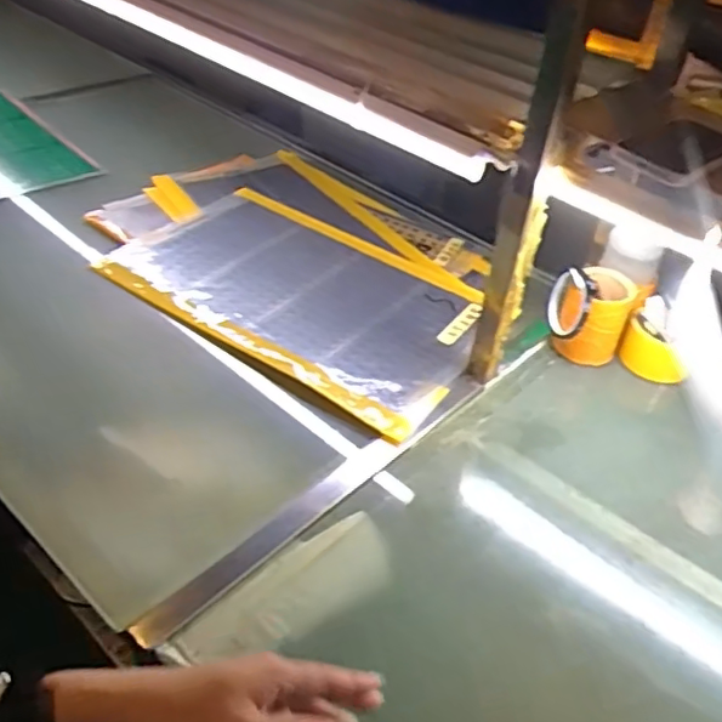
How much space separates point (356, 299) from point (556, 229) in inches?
12.07

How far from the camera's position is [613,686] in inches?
24.39

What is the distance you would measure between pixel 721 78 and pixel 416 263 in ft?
3.396

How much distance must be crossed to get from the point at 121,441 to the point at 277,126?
37.66 inches

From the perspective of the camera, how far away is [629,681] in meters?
0.622

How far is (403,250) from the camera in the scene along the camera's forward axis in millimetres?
1050

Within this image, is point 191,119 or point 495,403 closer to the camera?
point 495,403

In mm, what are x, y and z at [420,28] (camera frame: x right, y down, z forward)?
(80, -448, 963)

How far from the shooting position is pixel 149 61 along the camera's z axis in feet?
4.559

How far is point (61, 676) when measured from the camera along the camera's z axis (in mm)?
412

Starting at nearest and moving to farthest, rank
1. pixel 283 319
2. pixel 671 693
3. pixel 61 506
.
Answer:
pixel 671 693 → pixel 61 506 → pixel 283 319

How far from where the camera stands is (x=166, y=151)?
1.644 metres

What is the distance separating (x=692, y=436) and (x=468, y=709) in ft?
1.565

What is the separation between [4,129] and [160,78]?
423 millimetres

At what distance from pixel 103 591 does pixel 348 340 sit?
0.392 meters

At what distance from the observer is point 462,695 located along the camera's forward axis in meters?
0.626

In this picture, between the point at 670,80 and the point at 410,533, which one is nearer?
the point at 410,533

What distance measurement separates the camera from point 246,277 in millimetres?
942

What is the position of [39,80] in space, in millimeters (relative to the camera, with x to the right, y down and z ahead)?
(-682, -595, 1535)

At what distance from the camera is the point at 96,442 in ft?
2.442

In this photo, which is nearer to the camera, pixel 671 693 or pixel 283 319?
pixel 671 693

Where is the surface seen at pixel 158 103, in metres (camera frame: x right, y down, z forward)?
(-0.425, -0.539, 1.511)

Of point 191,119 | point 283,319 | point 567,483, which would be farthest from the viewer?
point 191,119
